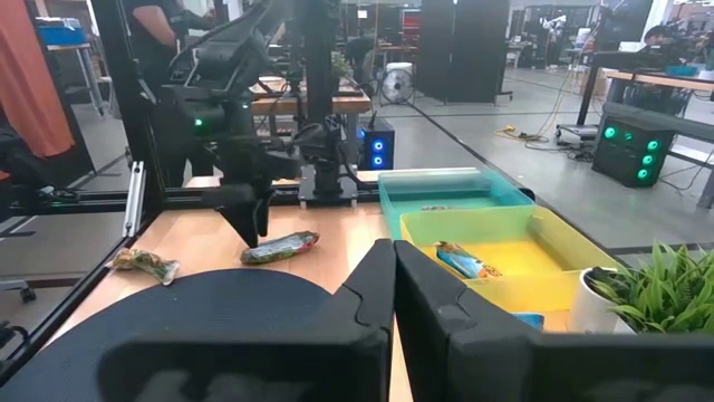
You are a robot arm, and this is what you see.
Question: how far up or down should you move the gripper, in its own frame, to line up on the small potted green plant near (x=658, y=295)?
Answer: On the wrist cam picture, the small potted green plant near (x=658, y=295) is away from where the fingers aim, vertically, by 0.138 meters down.

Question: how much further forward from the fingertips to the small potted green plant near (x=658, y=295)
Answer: The forward offset of the small potted green plant near (x=658, y=295) from the gripper's fingertips along the gripper's pointing direction is 0.174 meters.

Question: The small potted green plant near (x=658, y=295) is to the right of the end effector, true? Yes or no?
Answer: yes

